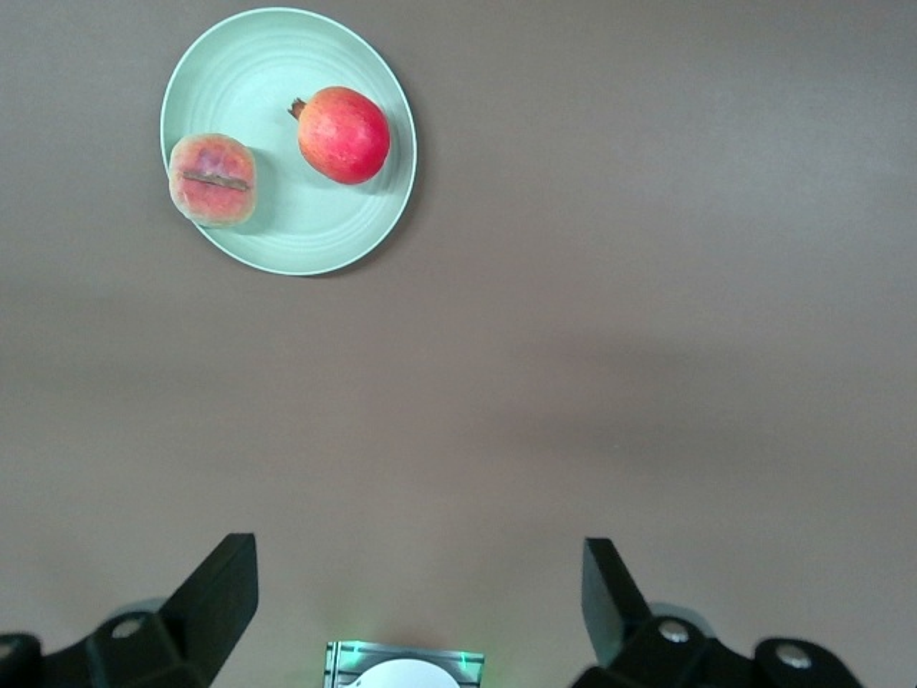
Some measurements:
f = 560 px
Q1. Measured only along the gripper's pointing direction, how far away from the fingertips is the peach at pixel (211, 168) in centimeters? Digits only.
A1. 31.5

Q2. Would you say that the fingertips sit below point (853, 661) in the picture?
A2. no

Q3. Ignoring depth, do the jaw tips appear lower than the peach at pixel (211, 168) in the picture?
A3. yes

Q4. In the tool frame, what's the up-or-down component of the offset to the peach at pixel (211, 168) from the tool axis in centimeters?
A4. up: 17.2

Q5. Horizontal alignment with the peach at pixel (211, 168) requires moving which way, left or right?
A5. left

